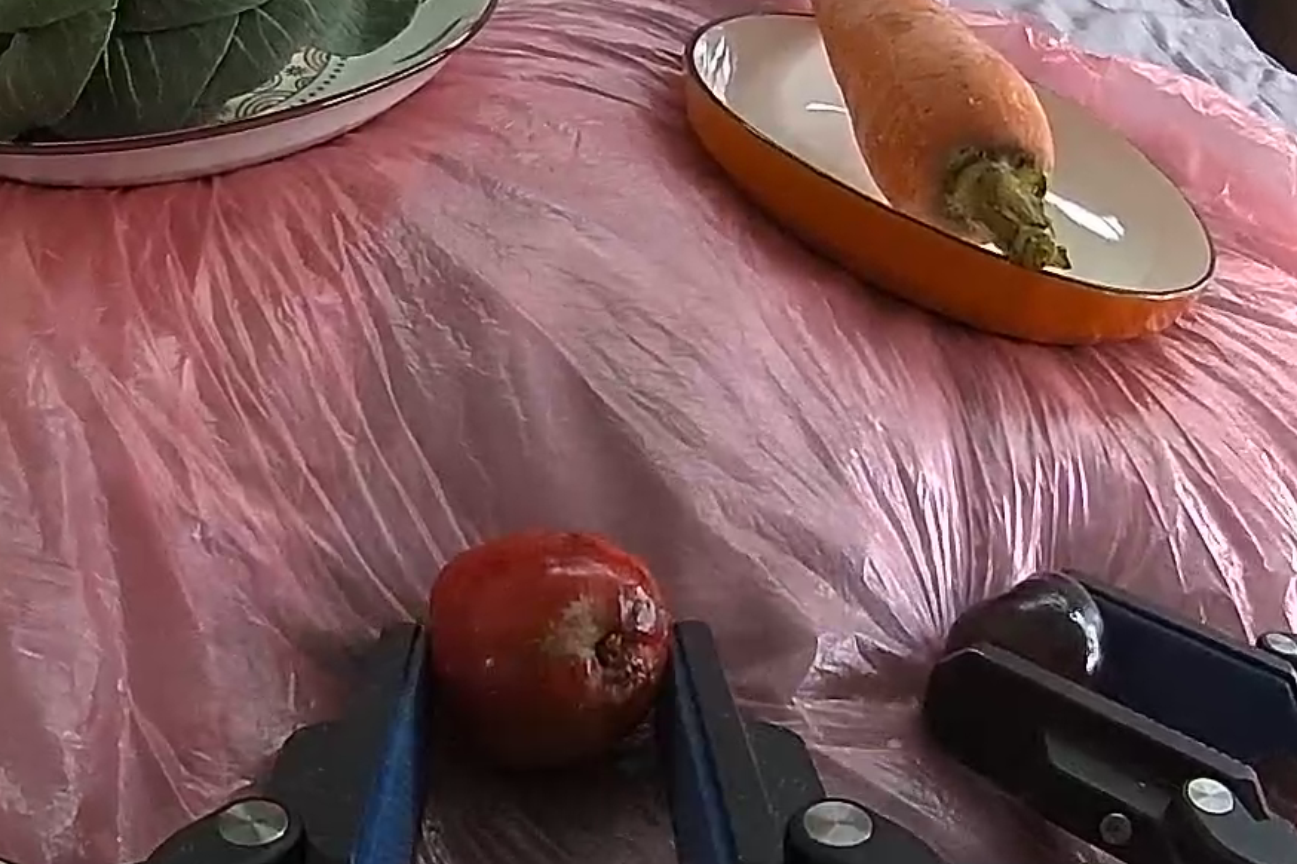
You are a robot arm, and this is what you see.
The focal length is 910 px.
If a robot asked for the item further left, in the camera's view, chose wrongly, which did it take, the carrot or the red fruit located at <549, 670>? the carrot
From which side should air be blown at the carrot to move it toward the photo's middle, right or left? right
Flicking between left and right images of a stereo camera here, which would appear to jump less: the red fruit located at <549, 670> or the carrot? the carrot
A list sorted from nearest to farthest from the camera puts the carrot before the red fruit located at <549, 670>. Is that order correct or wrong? wrong
